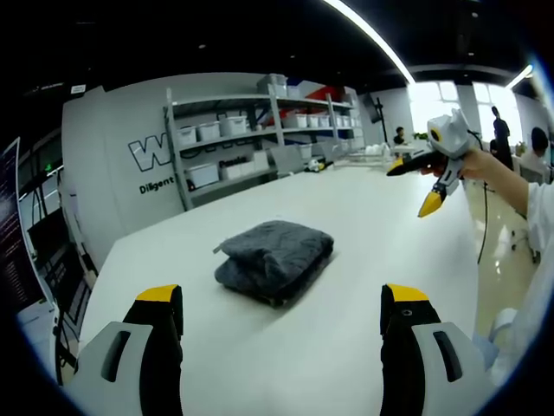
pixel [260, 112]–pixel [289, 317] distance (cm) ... 339.5
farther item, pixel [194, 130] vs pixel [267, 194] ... pixel [194, 130]
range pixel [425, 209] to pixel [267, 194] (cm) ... 82.3
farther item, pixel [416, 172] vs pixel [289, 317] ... pixel [416, 172]
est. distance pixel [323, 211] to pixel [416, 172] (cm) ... 74.5
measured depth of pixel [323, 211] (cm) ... 60.9
